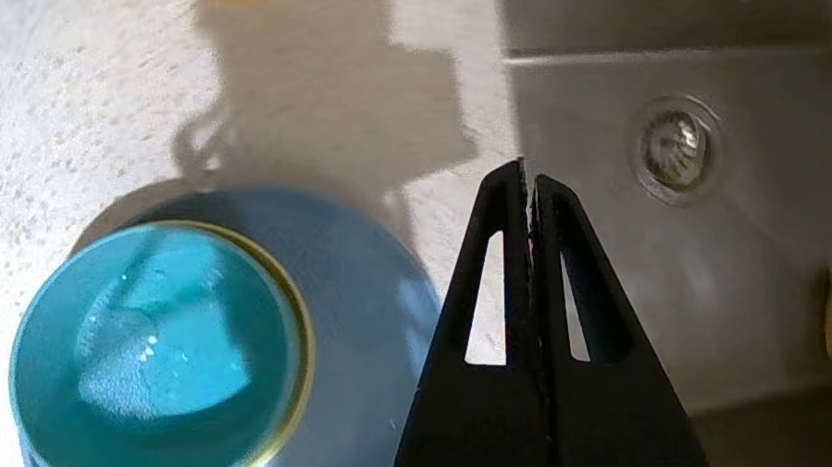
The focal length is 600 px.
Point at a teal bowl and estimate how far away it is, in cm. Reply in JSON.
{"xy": [155, 358], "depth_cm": 28.1}
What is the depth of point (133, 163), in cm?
30.8
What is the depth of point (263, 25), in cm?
33.5
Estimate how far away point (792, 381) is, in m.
0.66
